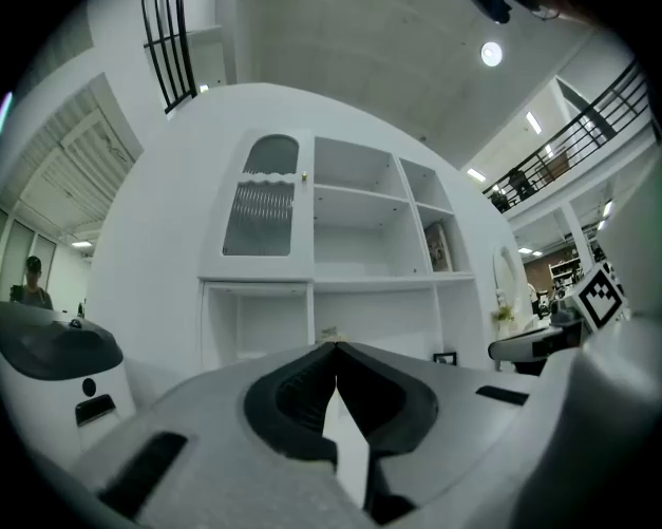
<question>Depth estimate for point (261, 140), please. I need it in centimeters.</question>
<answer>It's about 50.7 centimeters away.</answer>
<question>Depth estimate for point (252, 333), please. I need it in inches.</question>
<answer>Around 21.3 inches.</answer>
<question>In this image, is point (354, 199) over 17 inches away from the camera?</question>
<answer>Yes.</answer>
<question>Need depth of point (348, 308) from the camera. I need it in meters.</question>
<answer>The camera is 0.648 meters from point (348, 308).</answer>
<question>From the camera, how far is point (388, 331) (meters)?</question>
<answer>About 0.656 meters from the camera.</answer>
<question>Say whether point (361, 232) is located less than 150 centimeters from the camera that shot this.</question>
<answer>Yes.</answer>
